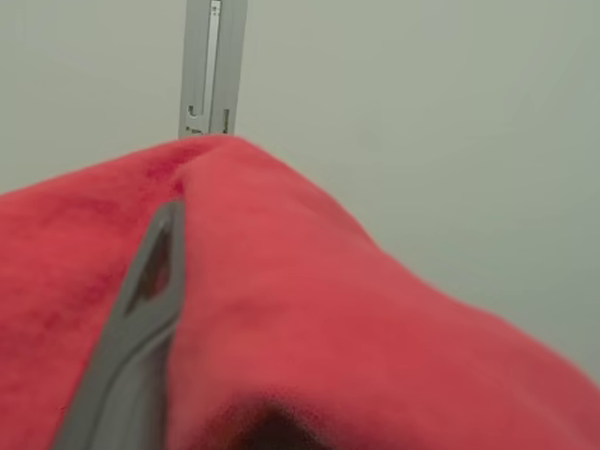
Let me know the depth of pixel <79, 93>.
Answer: 800 millimeters
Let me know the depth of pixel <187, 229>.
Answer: 101 millimeters
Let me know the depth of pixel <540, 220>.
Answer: 1061 millimeters
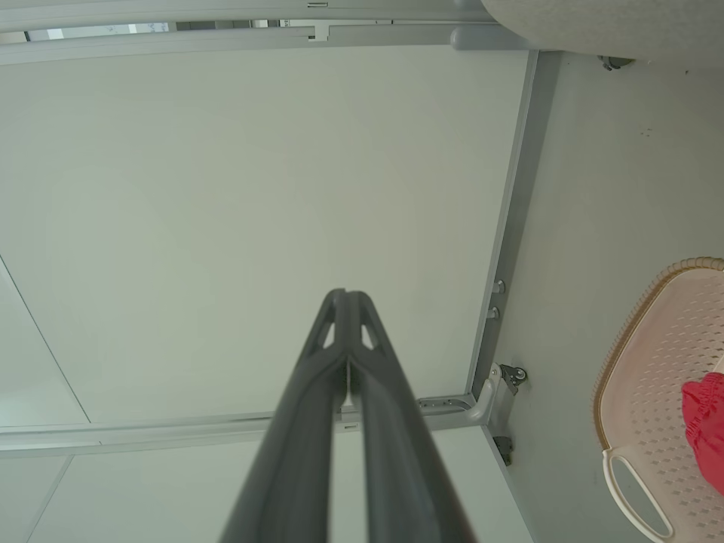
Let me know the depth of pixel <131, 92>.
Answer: 673 millimeters
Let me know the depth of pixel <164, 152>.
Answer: 733 millimeters
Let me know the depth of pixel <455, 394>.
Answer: 1182 millimeters
